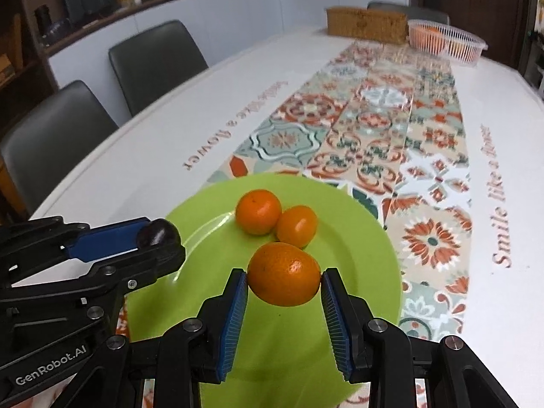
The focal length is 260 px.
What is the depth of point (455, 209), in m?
0.235
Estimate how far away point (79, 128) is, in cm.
59.5
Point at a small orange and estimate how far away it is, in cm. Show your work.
Location: (283, 275)
Endpoints: (251, 259), (316, 292)
Apparent size = √((316 − 251)² + (292 − 259)²) = 73 px
Real size ≈ 3.4 cm
Distance from the camera = focal length × real size / apparent size = 260 × 3.4 / 73 = 12.1 cm
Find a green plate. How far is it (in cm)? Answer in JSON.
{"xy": [283, 379], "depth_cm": 14.5}
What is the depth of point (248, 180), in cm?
26.1
